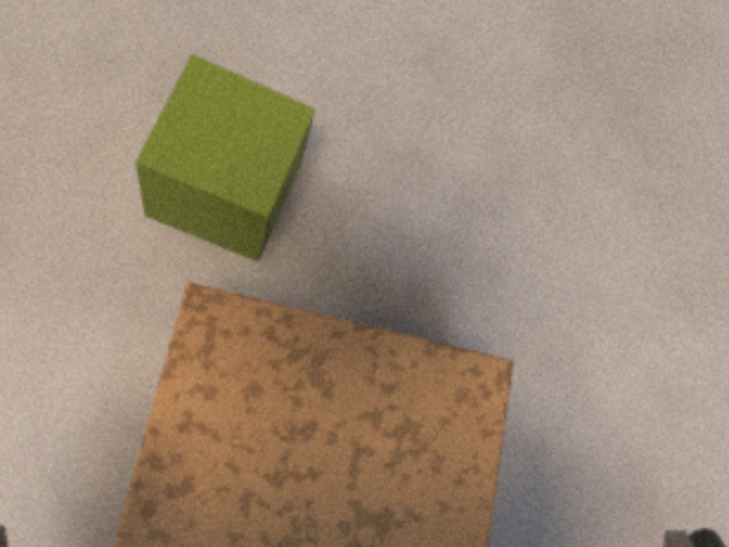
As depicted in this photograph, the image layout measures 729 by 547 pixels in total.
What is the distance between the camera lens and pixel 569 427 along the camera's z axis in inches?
7.94

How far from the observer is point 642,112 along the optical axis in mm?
239

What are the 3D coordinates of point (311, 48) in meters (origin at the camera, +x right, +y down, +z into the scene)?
(-0.014, -0.060, 0.223)

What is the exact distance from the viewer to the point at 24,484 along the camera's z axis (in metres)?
0.175

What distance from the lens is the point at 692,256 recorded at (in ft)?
0.741

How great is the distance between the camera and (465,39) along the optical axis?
0.768 feet

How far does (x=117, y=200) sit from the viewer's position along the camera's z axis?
7.83 inches

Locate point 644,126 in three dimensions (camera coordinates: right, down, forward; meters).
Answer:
(0.085, -0.044, 0.237)

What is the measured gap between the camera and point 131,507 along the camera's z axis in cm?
14.2

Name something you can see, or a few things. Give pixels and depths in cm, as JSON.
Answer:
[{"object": "cube", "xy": [223, 157], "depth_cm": 17.6}]

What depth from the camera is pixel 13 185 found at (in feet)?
0.641
